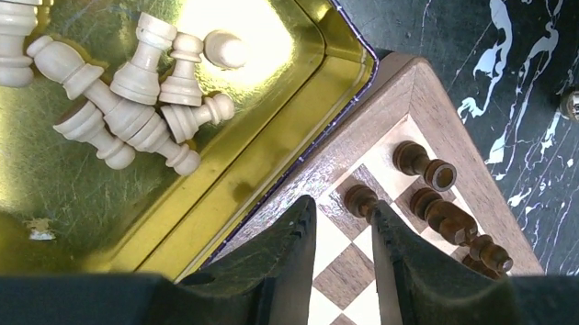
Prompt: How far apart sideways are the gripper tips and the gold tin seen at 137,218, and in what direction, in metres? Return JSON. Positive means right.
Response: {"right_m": -0.090}

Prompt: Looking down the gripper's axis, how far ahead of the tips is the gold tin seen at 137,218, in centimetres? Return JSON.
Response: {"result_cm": 0.8}

